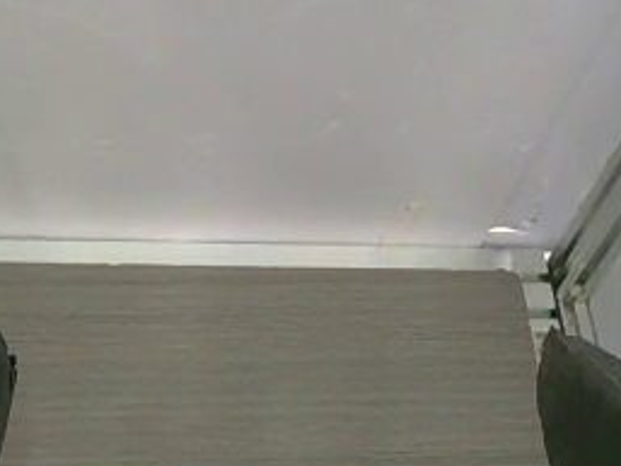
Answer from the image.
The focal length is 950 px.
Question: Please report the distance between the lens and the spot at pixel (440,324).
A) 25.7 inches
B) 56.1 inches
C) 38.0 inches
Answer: A

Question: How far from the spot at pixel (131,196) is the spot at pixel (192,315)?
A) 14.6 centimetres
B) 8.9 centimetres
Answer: B

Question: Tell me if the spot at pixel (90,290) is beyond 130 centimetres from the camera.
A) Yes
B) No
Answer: B

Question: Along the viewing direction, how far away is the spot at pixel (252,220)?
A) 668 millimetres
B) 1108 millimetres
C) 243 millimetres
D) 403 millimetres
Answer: A

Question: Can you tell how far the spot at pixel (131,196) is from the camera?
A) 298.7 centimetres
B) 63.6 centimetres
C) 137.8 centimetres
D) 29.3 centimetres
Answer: B

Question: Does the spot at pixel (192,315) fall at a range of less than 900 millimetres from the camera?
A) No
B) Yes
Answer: B

